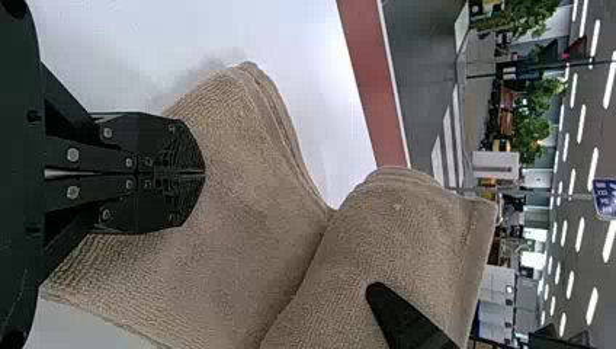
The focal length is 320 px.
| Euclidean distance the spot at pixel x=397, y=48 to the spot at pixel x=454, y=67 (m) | 3.48 |
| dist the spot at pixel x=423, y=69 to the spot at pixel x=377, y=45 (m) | 1.61 |
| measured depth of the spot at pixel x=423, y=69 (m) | 3.97 |
